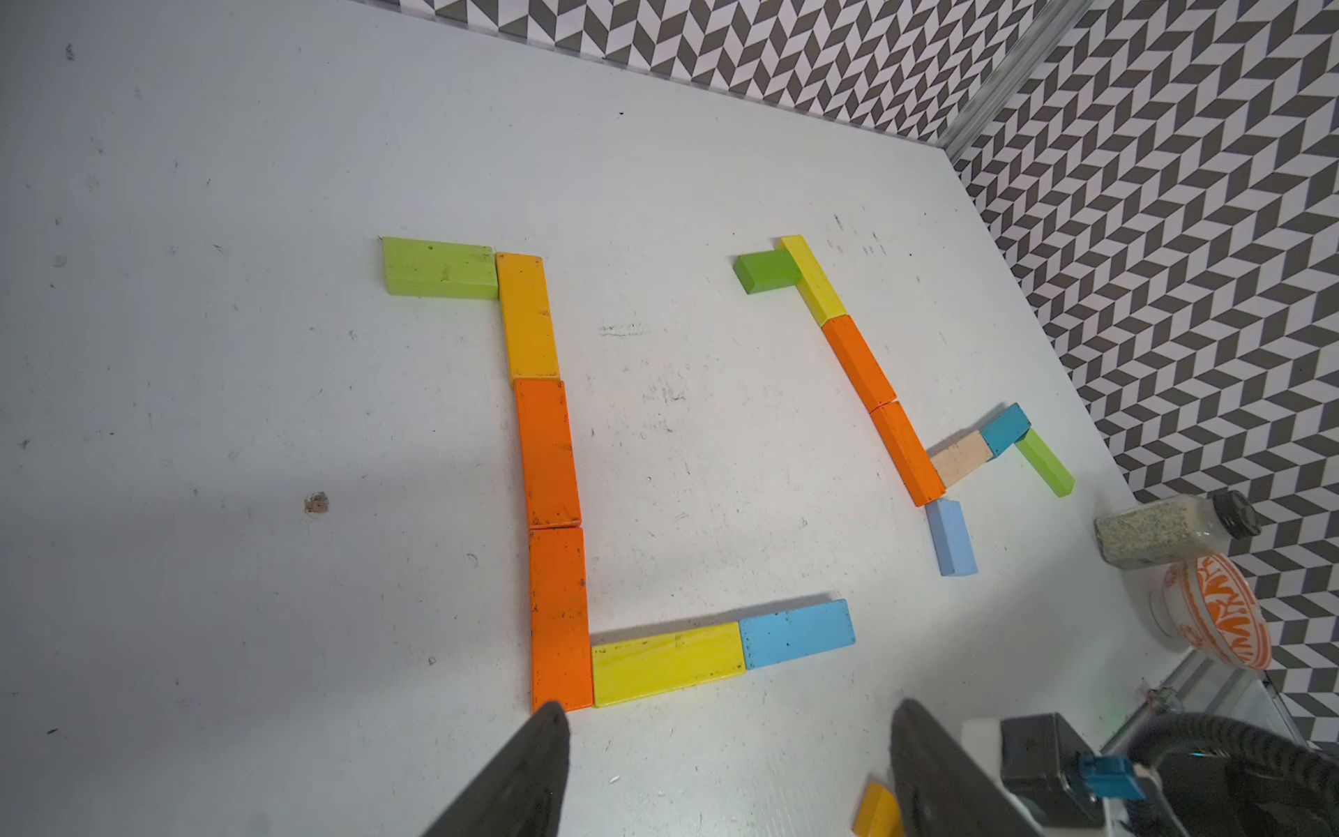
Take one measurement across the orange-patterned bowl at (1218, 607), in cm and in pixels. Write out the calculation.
True size ≈ 7.9 cm
Edges: (1194, 647), (1246, 582)
Size in the image = √((1246 - 1194)² + (647 - 582)²) = 83 px
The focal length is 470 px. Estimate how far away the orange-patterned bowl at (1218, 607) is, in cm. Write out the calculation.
Distance from the camera = focal length · true size / size in the image = 470 · 7.9 / 83 = 44.7 cm
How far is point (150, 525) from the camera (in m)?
0.206
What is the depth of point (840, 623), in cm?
32.0
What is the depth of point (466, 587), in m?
0.247
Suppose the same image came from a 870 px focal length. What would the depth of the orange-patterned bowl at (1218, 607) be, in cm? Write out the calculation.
Distance from the camera = focal length · true size / size in the image = 870 · 7.9 / 83 = 82.8 cm
